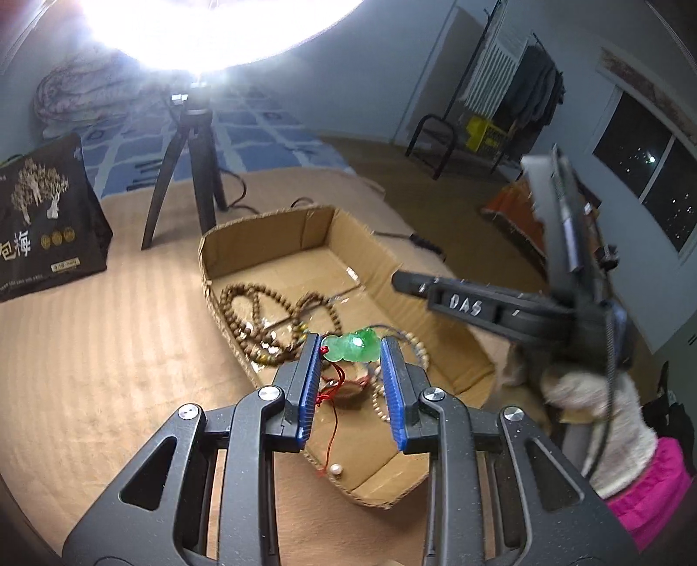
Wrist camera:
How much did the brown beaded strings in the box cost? I can't tell, because nothing in the photo shows their price.
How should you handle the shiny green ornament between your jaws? Hold it gently but securely, since it is smooth and could slip or chip if dropped.
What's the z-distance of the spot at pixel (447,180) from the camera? 1762 mm
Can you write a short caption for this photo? A gripper holds a green ornament on a red cord above a cardboard box of beaded jewelry, under a bright lamp.
